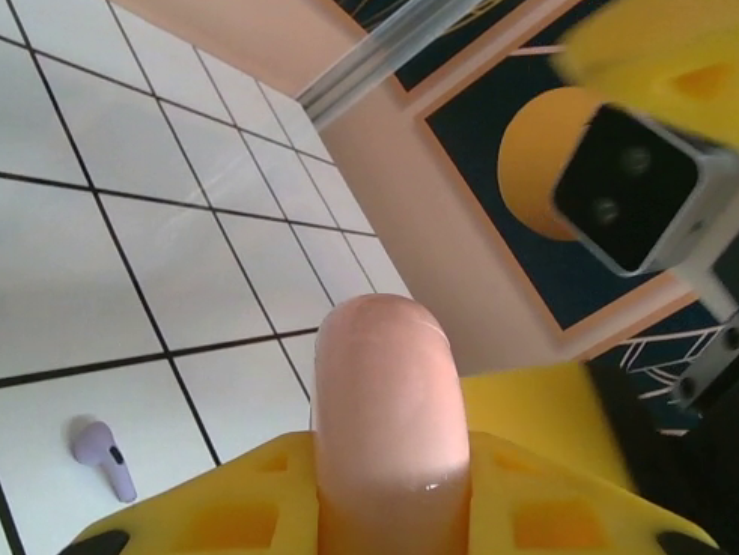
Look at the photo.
[request] What is the depth value of pixel (334, 327)? Tell me briefly.
[reply] Measured from the camera, pixel (334, 327) is 3.3 in away.
[request] Determine whether pixel (259, 169) or pixel (718, 176) is closer to the camera. Tell me briefly.
[reply] In the comparison between pixel (259, 169) and pixel (718, 176), the closer to the camera is pixel (718, 176).
[request] Please report the distance between the lens and pixel (708, 512). Tell me briefly.
[reply] Pixel (708, 512) is at a depth of 5.4 in.
[request] how far away is pixel (571, 444) from the camera in this shot
Tell me briefly.
[reply] Pixel (571, 444) appears at a camera distance of 5.4 in.
[request] From where the camera is, is pixel (146, 301) the more distant one compared to pixel (711, 465)?
[reply] yes
